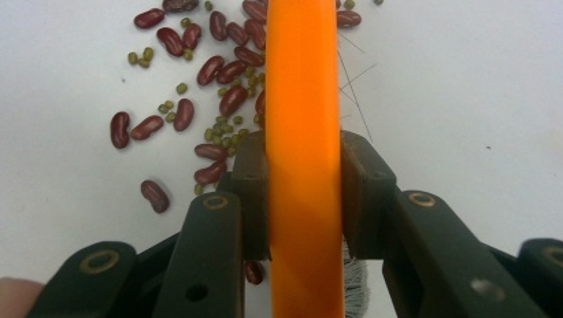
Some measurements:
Measured from the camera, the orange handle at 303,77 is 7 cm away.
Comparing the surface at 476,125 with the surface at 13,19, the object at greater depth is the surface at 476,125.
In the real scene, the surface at 89,139 and the orange handle at 303,77 are separated by 11 cm, point to point.
From the look of it, the surface at 95,80 is 14 cm from the camera.
From where the picture was taken, the surface at 397,63 is about 16 cm away.
Measured from the camera, the surface at 458,111 is 16 cm away.
The surface at 397,63 and the surface at 458,111 are 4 cm apart.
From the lens, the surface at 360,300 is about 12 cm away.
